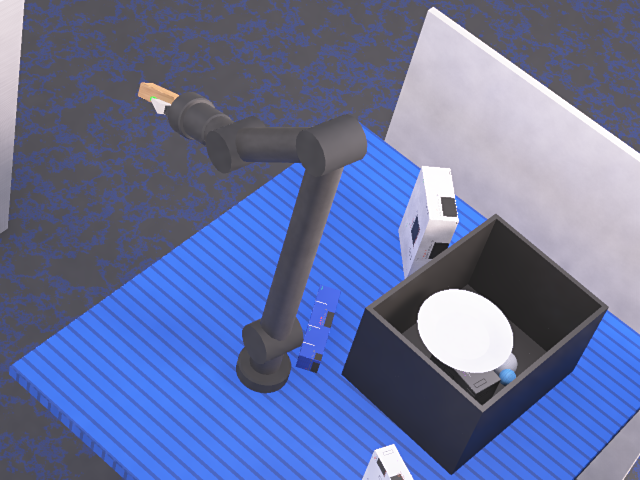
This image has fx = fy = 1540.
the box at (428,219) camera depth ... 3.12 m
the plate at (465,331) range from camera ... 3.00 m
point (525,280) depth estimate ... 3.16 m
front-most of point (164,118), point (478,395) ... point (478,395)
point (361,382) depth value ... 3.04 m
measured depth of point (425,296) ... 3.12 m
